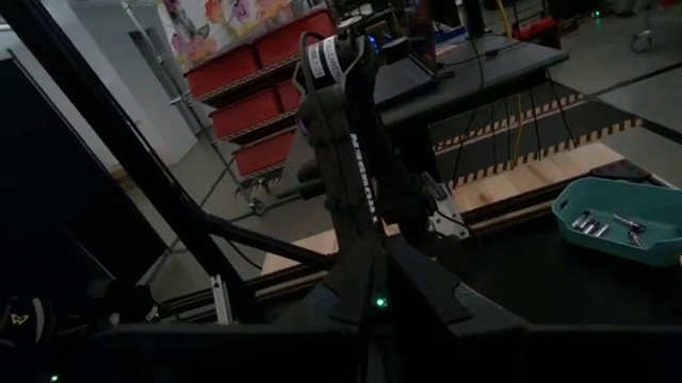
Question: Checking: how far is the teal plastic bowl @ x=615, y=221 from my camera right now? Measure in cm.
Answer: 51.5 cm

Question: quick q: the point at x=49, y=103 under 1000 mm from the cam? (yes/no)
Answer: No

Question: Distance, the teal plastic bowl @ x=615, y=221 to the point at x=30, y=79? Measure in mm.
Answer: 3180 mm

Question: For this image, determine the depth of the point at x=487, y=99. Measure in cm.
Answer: 80.6 cm

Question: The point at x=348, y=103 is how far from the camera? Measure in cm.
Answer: 32.1 cm

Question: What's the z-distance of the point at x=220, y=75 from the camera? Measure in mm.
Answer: 2381 mm

